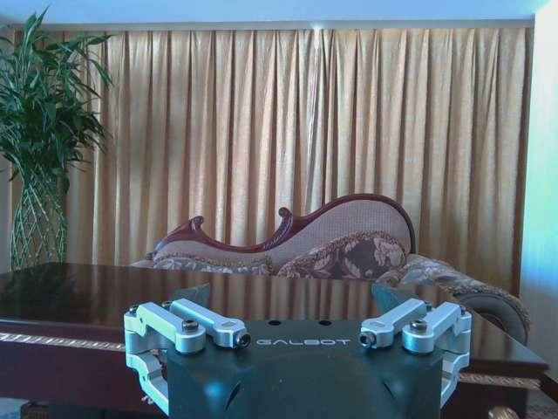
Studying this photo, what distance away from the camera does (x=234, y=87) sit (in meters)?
2.73

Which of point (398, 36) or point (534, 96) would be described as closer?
point (534, 96)

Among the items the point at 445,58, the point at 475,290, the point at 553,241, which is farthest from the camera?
the point at 445,58

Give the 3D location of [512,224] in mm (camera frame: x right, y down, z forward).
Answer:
(1795, 97, 2554)

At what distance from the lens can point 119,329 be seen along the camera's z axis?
592mm

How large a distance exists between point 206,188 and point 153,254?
2.464 ft

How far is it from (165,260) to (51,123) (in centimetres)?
109.9

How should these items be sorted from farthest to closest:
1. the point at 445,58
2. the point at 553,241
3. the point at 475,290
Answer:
the point at 445,58 → the point at 553,241 → the point at 475,290

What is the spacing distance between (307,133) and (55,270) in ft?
6.77

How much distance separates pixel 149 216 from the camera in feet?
9.37

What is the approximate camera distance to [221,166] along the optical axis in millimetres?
2746

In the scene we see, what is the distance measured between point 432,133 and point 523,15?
915 mm

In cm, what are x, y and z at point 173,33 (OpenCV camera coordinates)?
(-82.7, -145.1, 275.4)

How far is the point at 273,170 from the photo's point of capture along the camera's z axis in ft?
9.03

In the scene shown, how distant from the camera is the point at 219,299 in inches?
29.74

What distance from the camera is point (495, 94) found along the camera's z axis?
8.462ft

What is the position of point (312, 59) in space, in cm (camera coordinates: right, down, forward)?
(29.3, -118.3, 264.1)

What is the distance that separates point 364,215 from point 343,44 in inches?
57.25

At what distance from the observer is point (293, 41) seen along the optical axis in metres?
2.66

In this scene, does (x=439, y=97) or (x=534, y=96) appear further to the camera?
(x=439, y=97)

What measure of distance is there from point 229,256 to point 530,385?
1.75m

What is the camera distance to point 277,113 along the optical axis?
2.70 m
